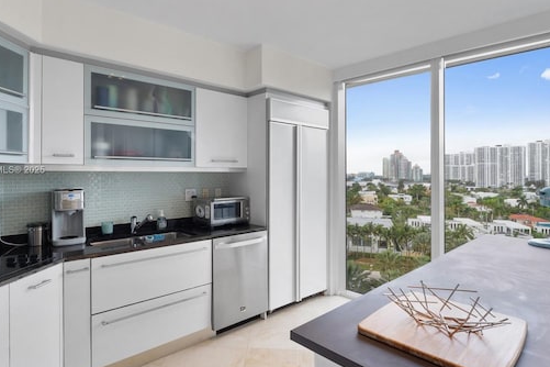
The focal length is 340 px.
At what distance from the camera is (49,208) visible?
2343 millimetres

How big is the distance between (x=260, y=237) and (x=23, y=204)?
179 cm

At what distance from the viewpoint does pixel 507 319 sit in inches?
42.2

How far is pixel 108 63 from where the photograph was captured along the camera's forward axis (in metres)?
2.30

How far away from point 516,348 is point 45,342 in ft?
7.05

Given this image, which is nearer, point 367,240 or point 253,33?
point 253,33

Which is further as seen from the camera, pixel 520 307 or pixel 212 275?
pixel 212 275

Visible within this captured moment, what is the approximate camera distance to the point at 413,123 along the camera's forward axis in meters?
3.23

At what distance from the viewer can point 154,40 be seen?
246 cm

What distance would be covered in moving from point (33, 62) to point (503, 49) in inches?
130

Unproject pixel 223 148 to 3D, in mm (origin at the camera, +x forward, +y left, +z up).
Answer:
(3035, 468, 312)

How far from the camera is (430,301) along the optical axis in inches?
47.6

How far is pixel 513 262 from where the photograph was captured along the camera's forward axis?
1727 mm

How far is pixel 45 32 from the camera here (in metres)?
1.97

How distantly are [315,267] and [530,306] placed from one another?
2431mm

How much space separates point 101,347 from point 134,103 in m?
1.66

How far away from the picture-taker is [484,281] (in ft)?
4.76

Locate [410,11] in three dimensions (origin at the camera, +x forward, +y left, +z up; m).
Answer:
(2.40, -0.93, 1.20)

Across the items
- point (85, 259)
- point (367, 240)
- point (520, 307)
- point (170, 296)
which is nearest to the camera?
point (520, 307)

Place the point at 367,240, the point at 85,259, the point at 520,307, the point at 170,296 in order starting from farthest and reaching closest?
1. the point at 367,240
2. the point at 170,296
3. the point at 85,259
4. the point at 520,307

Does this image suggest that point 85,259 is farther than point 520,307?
Yes

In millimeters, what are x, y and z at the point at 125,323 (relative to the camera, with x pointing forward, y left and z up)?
(2227, 983, -916)

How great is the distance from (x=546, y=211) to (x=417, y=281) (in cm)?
182
